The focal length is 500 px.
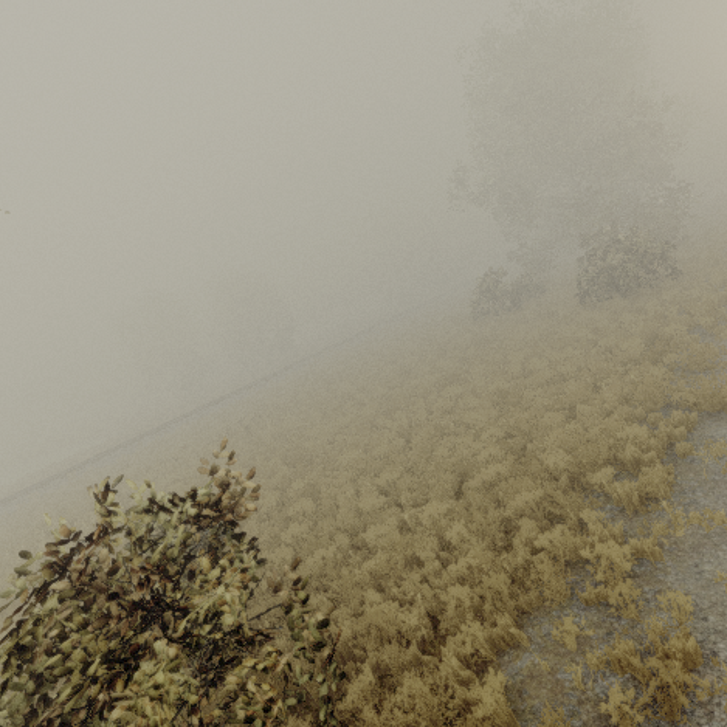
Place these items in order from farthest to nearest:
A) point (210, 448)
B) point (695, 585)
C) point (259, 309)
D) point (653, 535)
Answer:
point (259, 309), point (210, 448), point (653, 535), point (695, 585)

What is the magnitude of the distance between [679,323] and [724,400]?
6.81 m

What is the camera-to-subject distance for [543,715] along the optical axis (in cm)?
470

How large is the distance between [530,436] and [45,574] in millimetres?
10005

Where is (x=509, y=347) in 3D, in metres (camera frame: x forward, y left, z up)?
(20.91, -6.01, 0.62)

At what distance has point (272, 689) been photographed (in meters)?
5.03

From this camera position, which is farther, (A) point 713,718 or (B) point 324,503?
(B) point 324,503

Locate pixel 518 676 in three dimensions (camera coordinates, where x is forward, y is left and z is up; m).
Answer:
(5.70, -1.75, -3.56)

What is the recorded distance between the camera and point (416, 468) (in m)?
12.3

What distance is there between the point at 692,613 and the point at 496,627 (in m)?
2.14

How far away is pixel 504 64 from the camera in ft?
97.2

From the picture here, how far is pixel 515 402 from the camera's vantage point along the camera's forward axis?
47.1 feet

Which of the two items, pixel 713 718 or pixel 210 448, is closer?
pixel 713 718

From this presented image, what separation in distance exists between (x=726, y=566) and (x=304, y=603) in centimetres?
508

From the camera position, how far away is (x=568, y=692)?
17.2 feet

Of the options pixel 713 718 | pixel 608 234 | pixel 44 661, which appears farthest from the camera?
pixel 608 234

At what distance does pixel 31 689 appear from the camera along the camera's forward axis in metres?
4.11

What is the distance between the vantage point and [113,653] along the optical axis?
4.30 m

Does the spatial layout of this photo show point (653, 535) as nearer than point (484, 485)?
Yes

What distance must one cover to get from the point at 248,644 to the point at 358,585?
2.82m

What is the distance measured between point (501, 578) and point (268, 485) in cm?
945
